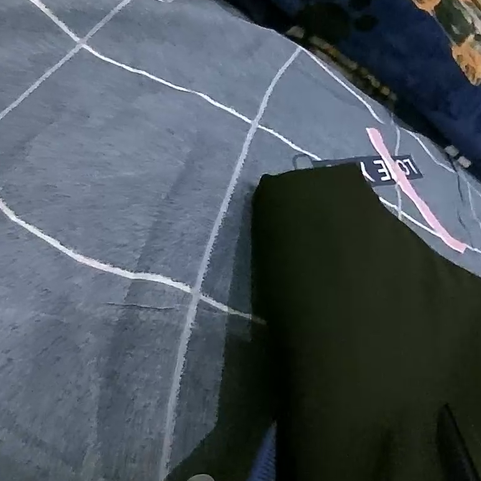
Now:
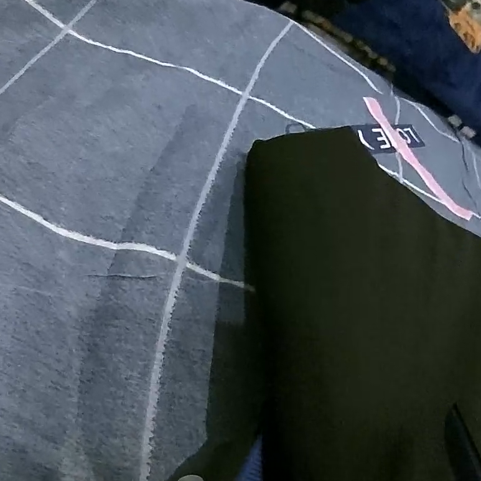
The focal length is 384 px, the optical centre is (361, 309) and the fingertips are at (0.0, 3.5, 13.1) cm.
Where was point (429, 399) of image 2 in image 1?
[425, 419]
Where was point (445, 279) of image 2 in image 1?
[442, 316]
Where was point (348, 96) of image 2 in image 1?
[351, 125]
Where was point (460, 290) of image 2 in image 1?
[456, 327]
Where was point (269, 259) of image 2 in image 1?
[277, 290]
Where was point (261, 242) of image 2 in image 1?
[269, 276]
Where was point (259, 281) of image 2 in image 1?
[269, 314]
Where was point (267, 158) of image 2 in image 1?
[276, 193]
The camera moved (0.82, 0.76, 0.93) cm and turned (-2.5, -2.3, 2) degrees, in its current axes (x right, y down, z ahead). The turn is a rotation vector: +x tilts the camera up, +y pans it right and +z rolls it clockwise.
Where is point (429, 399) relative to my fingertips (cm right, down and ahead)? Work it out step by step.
Same point in image 1: (425, 419)
Lens distortion: too large to triangulate
Depth ≈ 14.5 cm
Right of the camera = (x - centre x) * depth / focal length = (429 - 361) * 14.5 / 384 = 2.6 cm
Down from the camera = (y - centre y) * depth / focal length = (399 - 309) * 14.5 / 384 = 3.4 cm
From the fingertips = (right, down, depth) - fingertips = (2.6, 3.4, 14.5) - (0.0, 3.5, 13.1) = (2.6, -0.1, 1.4) cm
Would the fingertips close on that exact spot? maybe
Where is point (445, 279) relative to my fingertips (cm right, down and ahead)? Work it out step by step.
Same point in image 1: (442, 316)
Lens distortion: small
Without the rotation = (442, 316) rotated by (2.5, 2.3, -2) degrees = (458, 296)
Shift in y = 296 - 279 = 17 px
Pixels from centre = 296 - 309 = -13 px
Depth = (focal length * move down - pixels from centre * move ahead) / shift = (384 * 0.76 - (-13) * 0.93) / 17 = (291.84 - (-12.09)) / 17 = 303.93 / 17 = 17.9 cm
Right of the camera = (x - centre x) * depth / focal length = (445 - 361) * 17.9 / 384 = 3.9 cm
Down from the camera = (y - centre y) * depth / focal length = (279 - 309) * 17.9 / 384 = -1.4 cm
From the fingertips = (right, down, depth) - fingertips = (3.9, -1.4, 17.9) - (0.0, 3.5, 13.1) = (3.9, -4.9, 4.8) cm
Would the fingertips close on that exact spot? no
